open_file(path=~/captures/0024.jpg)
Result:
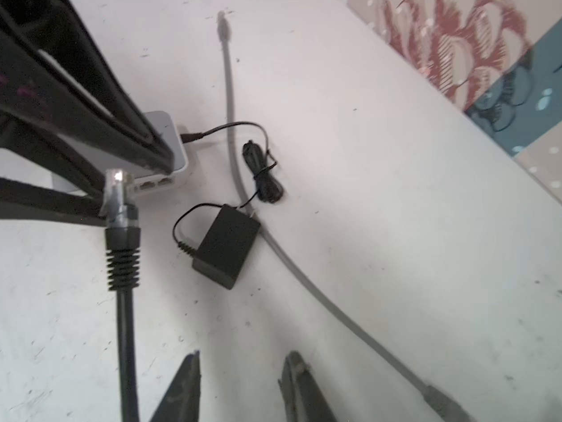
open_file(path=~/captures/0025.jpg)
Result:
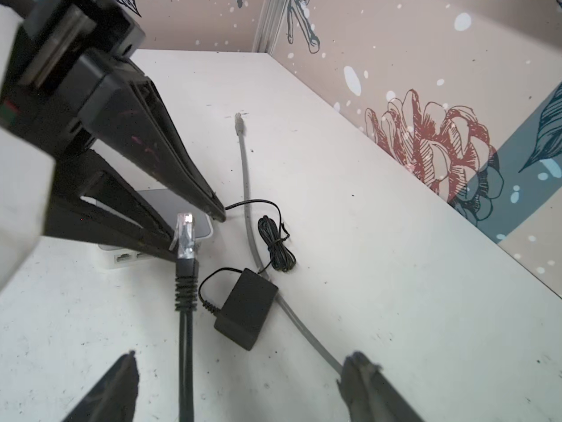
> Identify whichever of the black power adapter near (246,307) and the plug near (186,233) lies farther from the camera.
black power adapter
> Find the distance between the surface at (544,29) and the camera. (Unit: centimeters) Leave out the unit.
43.0
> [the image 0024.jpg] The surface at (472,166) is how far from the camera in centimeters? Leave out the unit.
39.7
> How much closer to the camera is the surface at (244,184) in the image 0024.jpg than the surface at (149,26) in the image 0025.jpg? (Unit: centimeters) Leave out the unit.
30.4
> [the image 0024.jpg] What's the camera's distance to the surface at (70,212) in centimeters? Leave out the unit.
10.3
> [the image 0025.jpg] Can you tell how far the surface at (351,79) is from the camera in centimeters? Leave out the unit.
63.7
